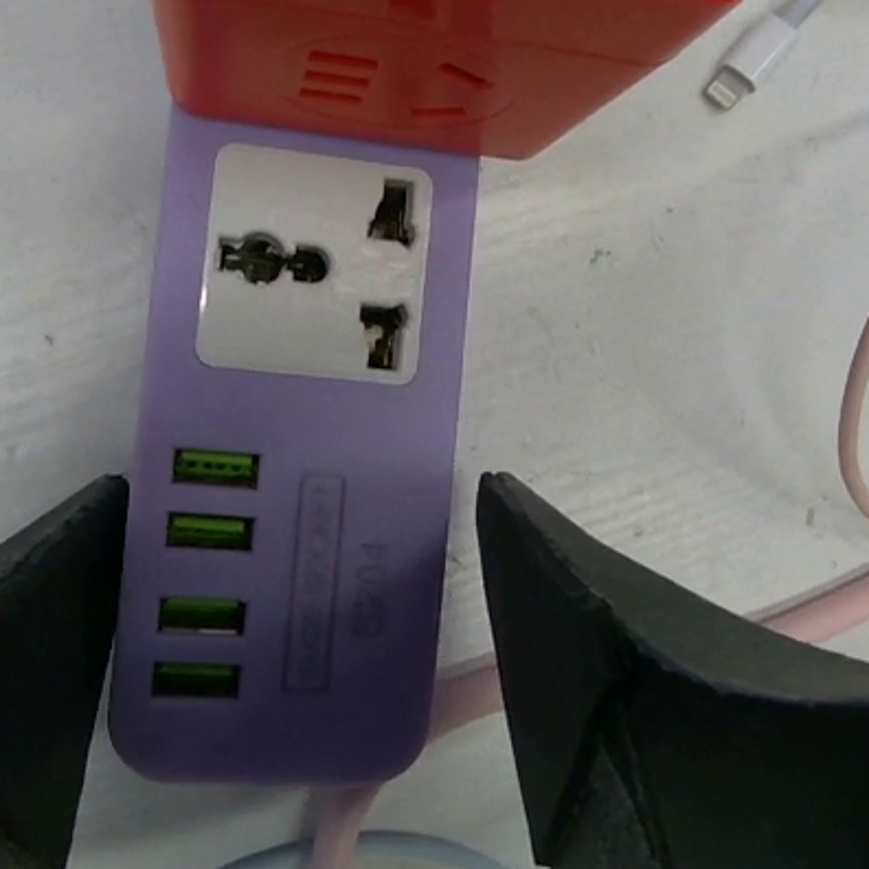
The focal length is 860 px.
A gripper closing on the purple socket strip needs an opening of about 48 mm.
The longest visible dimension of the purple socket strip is 97 mm.
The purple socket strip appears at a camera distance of 128 mm.
